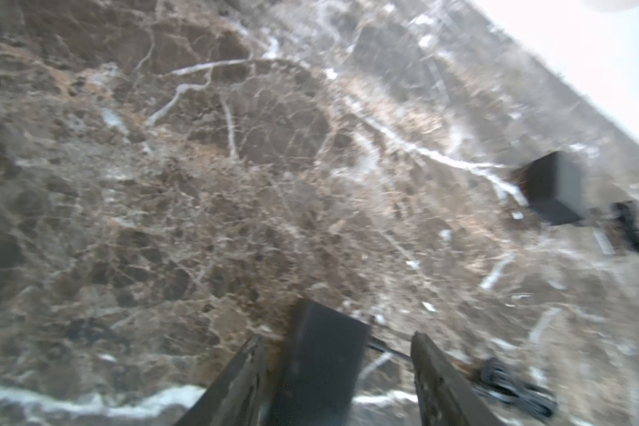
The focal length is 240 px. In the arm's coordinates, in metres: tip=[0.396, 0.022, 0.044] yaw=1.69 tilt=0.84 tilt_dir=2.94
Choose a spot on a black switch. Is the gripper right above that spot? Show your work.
Black switch: pixel (555, 176)
Where the gripper would land: (328, 346)
Gap right in the image ~ 0.194 m
Gap up in the image ~ 0.107 m
Image right, in the arm's axes = (cos(yaw), sin(yaw)) = (cos(1.69), sin(1.69)) = (-0.119, 0.993)
Image up, in the arm's axes = (-sin(yaw), cos(yaw)) = (-0.993, -0.119)
Move = gap right * image right + gap up * image up = 0.194 * (-0.119, 0.993) + 0.107 * (-0.993, -0.119) = (-0.129, 0.180) m
Target = tip + move = (0.396, 0.022) + (-0.129, 0.180) = (0.267, 0.202) m
Distance to move = sqrt((-0.129)**2 + 0.180**2) = 0.221 m
Lined up (within 0.02 m)? 0.221 >= 0.02, so no
